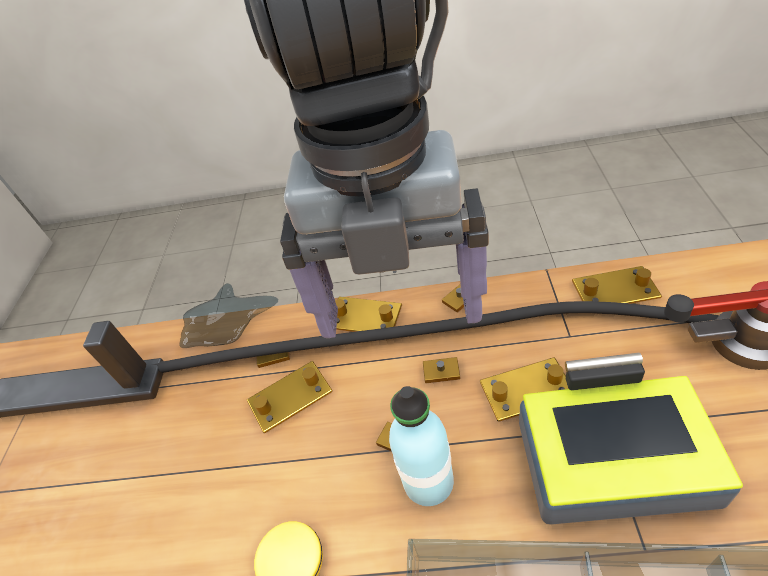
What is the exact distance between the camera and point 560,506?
494mm

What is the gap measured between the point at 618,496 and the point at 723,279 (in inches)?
15.07

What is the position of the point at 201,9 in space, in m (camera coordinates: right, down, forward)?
(-0.633, -0.966, 1.820)

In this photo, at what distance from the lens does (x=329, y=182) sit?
27.1 centimetres

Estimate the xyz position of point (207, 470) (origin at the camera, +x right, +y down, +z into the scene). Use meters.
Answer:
(-0.213, 0.220, 0.633)

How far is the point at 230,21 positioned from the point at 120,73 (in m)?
0.483

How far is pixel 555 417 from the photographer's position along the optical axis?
0.541 metres

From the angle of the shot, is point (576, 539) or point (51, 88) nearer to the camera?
point (576, 539)

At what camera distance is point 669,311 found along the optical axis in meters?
0.579

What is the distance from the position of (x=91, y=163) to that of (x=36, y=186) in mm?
306

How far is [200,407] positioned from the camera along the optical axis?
2.288 feet

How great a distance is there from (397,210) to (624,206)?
188.5cm

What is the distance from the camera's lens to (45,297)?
2105 millimetres

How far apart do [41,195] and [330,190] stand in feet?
8.505

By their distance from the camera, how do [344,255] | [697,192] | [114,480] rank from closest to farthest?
[344,255]
[114,480]
[697,192]

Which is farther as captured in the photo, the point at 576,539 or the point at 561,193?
the point at 561,193

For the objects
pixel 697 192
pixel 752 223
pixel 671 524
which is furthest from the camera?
pixel 697 192

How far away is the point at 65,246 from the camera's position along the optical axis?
2.326m

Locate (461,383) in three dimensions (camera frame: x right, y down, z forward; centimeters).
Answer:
(9.7, 12.0, 65.8)

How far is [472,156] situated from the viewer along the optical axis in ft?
7.488

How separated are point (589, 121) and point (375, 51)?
7.280 ft

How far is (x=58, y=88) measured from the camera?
6.577 feet
